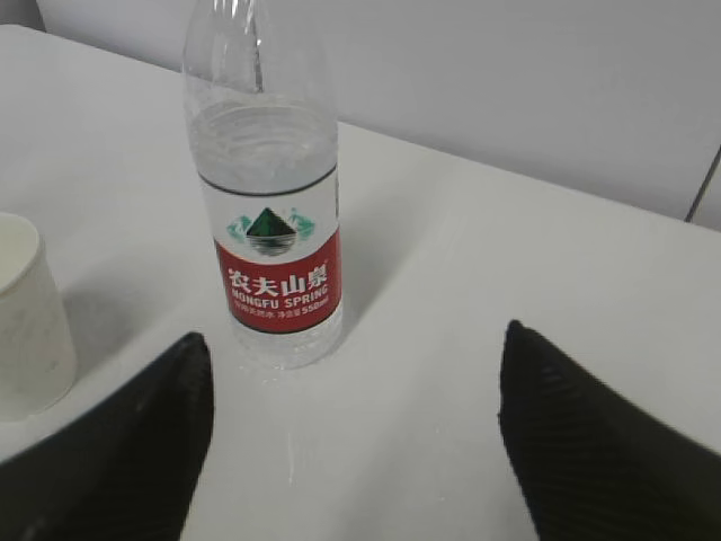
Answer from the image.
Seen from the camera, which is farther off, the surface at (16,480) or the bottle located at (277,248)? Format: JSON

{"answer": "bottle located at (277,248)"}

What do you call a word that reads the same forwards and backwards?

It's called a palindrome.

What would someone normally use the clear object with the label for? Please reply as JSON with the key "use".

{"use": "holding drinking water"}

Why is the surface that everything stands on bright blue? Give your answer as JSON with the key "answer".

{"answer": "The surface isn't bright blue; it's white or pale grey."}

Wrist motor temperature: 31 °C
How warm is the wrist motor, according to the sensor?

The wrist motor is at 31 °C.

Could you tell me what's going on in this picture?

A clear, labelled plastic bottle stands on a white surface near a pale rounded object at the left edge, with two dark, blurry gripper fingers in the foreground.

